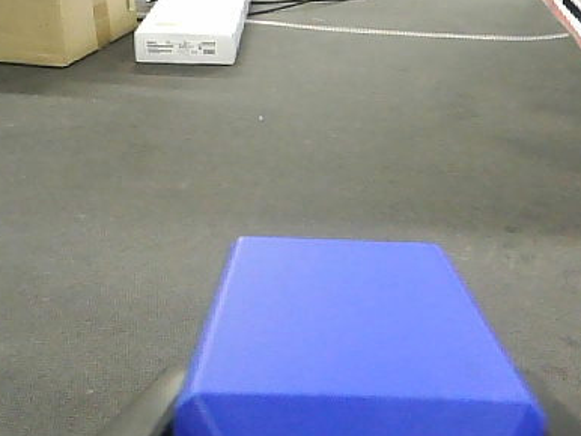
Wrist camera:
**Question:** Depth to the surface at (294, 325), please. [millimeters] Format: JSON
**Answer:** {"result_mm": 109}

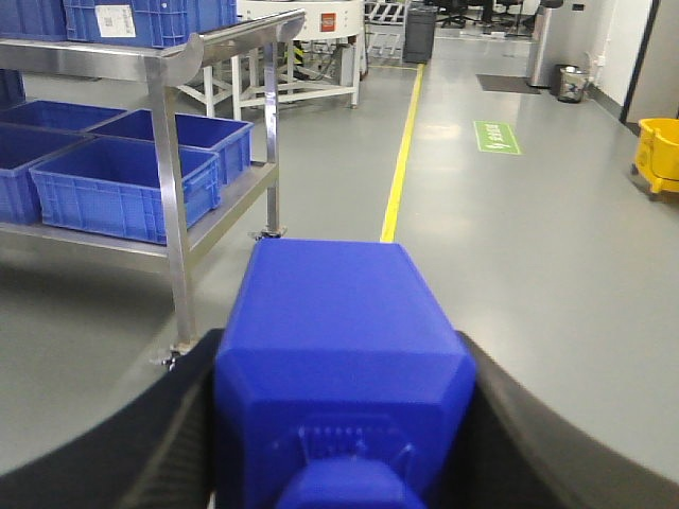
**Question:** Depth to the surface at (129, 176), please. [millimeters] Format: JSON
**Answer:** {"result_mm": 1650}

